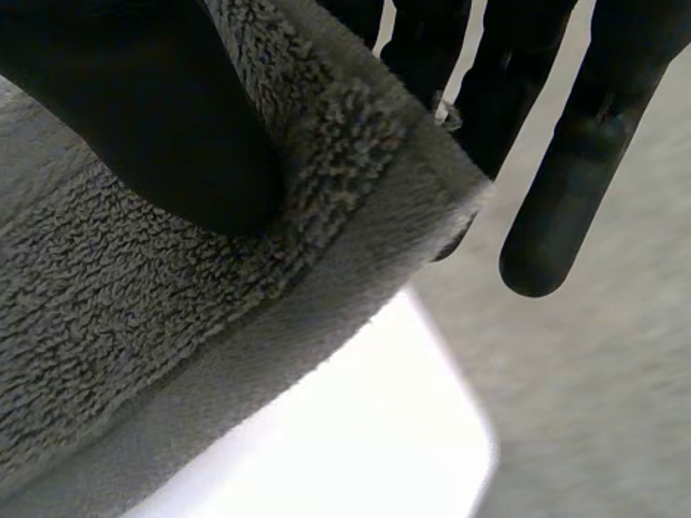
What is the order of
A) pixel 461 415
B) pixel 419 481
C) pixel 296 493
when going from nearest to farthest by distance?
pixel 296 493, pixel 419 481, pixel 461 415

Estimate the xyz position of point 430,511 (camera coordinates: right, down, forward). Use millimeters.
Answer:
(83, 246, 556)

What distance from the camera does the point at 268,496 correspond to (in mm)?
416

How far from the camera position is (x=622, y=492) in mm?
683

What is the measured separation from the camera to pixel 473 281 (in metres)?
0.705

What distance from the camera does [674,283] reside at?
1.972 feet

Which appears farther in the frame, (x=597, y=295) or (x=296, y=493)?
(x=597, y=295)

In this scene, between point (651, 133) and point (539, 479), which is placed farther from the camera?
point (539, 479)

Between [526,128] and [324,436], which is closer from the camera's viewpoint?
[324,436]

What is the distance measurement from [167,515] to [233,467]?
6.0cm

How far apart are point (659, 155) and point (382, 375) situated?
1.178 feet

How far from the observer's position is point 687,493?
2.123 ft

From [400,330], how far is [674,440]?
33.3 centimetres

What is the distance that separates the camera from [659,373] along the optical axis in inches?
24.79

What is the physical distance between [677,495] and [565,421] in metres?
0.145

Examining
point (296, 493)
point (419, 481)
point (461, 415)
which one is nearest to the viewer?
point (296, 493)

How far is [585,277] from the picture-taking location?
0.643m

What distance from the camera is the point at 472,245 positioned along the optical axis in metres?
0.694

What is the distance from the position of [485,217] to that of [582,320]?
16.1 cm

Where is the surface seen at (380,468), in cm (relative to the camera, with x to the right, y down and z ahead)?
(3.3, 19.3, 52.8)

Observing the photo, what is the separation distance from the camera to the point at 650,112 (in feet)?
1.883

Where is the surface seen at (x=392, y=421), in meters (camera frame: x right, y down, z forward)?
(0.048, 0.164, 0.578)

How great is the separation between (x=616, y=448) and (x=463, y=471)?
19.4 cm
